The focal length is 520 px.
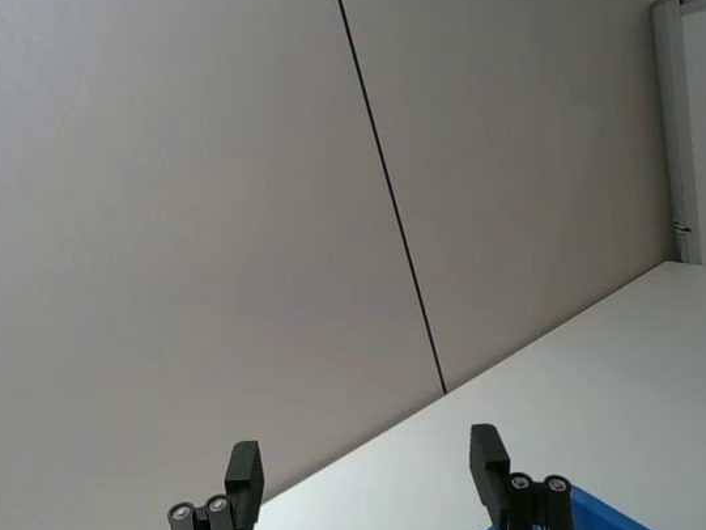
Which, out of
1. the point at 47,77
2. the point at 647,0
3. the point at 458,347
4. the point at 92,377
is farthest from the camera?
the point at 647,0

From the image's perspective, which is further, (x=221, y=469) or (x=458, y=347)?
(x=458, y=347)

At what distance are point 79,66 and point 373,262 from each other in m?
0.31

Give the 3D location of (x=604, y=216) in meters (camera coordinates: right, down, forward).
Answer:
(0.340, -0.065, 0.697)

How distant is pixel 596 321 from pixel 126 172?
0.58 meters

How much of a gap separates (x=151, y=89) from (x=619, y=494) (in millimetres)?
491

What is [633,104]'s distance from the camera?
690 millimetres

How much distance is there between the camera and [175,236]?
1.431ft

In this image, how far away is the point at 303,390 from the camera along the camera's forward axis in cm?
50.9

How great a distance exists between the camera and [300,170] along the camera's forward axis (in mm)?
487

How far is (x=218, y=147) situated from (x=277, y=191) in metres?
0.07

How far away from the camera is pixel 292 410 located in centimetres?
50.4

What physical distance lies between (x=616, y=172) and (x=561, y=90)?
0.485 feet

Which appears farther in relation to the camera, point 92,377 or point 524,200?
point 524,200

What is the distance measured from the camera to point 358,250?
0.53m

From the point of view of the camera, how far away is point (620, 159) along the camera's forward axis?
0.69 m

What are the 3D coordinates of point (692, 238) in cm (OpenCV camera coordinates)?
(47.3, -3.6, 71.6)

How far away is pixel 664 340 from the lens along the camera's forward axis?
1.909 ft

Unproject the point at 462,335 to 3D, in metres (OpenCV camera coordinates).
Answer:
(0.128, 0.083, 0.604)

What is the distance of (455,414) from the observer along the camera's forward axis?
0.55m

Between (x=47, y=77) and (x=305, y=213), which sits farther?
(x=305, y=213)

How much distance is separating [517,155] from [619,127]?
18.2 cm

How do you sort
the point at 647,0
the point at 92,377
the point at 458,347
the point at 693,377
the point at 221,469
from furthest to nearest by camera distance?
the point at 647,0, the point at 458,347, the point at 693,377, the point at 221,469, the point at 92,377
